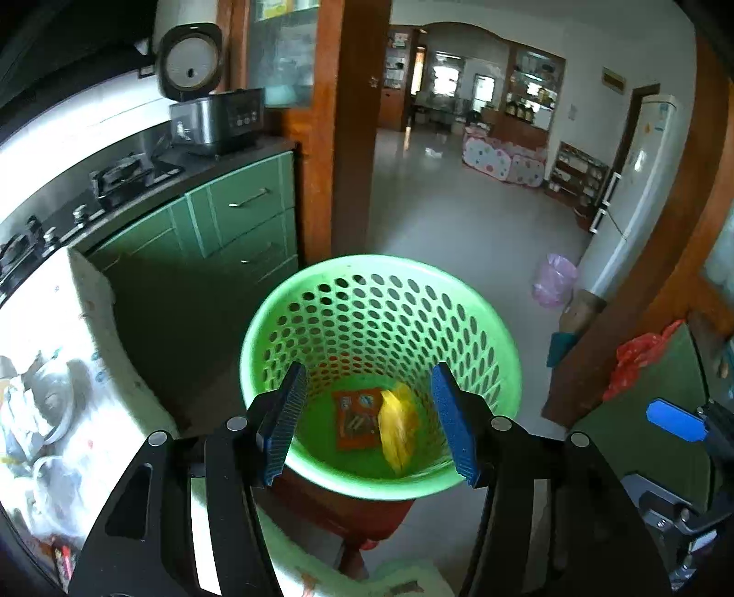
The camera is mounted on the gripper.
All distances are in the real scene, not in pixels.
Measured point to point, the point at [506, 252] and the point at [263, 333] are 76.8 in apart.
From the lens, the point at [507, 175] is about 117.2 in away.
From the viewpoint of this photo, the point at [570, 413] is 34.4 in away.
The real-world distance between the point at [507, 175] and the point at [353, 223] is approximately 110.4 in.
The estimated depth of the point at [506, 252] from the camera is 72.8 in.
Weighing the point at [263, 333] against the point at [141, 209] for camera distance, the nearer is the point at [263, 333].
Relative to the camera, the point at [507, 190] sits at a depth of 112.5 in.
